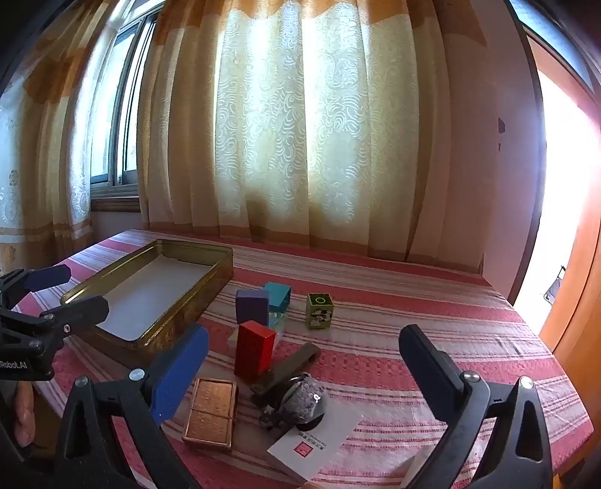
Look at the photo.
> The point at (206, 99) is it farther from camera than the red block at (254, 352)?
Yes
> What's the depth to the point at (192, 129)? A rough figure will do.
50cm
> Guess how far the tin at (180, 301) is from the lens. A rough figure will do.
25cm
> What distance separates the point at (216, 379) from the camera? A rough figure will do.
19cm
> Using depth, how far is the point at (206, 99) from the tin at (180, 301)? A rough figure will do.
53cm
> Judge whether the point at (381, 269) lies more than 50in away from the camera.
No
